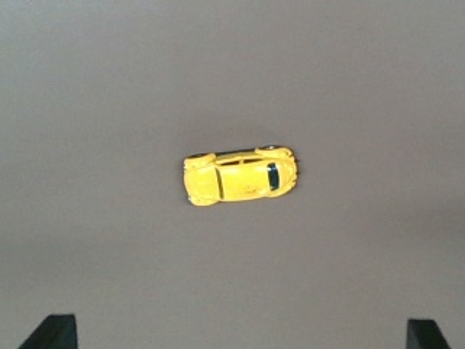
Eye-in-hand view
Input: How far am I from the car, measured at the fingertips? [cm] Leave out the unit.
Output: 35.0
